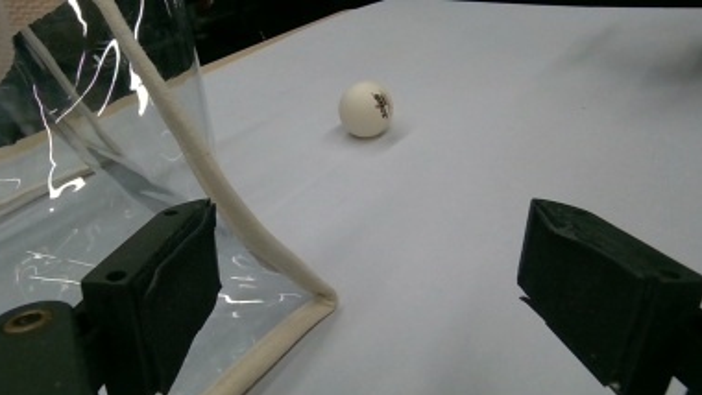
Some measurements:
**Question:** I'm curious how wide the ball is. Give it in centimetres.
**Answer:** 3.9

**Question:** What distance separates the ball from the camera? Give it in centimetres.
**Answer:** 28.4

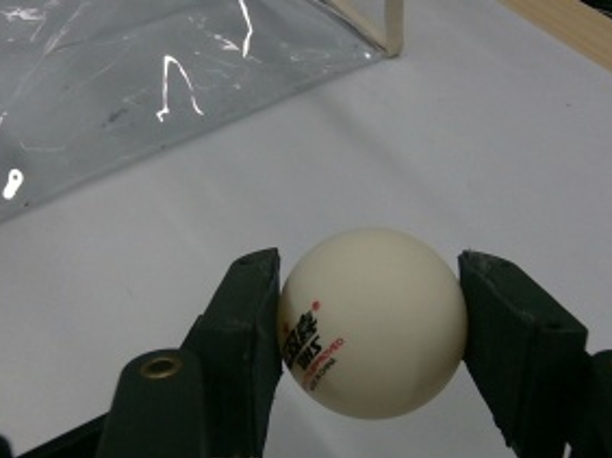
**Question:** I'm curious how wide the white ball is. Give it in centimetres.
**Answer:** 3.4

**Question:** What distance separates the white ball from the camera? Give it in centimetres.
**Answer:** 7.3

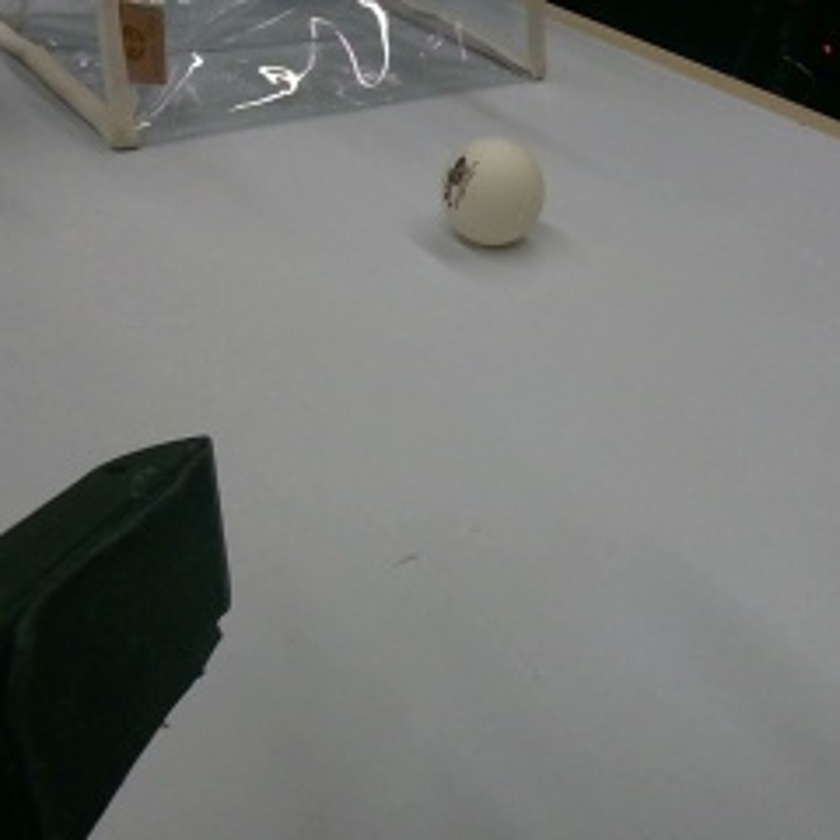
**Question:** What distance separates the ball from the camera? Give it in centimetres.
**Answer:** 27.8

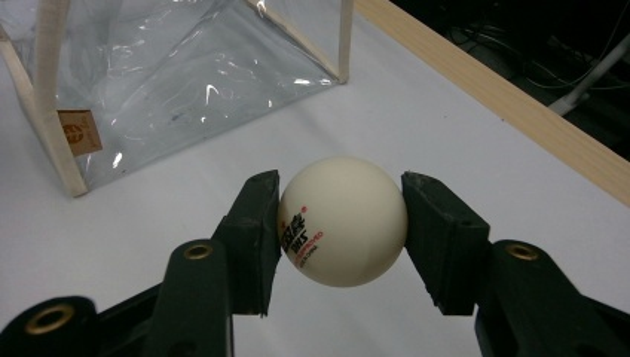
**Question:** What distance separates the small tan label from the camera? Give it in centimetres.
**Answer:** 20.8

